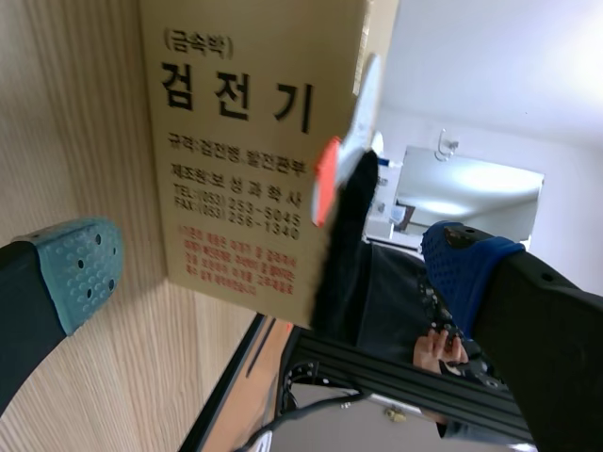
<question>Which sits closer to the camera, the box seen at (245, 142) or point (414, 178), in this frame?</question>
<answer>Looks like the box seen at (245, 142).</answer>
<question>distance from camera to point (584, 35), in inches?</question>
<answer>55.6 inches.</answer>
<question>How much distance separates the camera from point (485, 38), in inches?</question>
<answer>Its depth is about 62.4 inches.</answer>
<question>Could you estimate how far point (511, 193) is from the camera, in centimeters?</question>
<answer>I'd say 259.3 centimeters.</answer>
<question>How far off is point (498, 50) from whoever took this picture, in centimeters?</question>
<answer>I'd estimate 163.7 centimeters.</answer>
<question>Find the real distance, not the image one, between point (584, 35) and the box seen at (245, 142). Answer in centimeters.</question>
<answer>Somewhere around 180.2 centimeters.</answer>
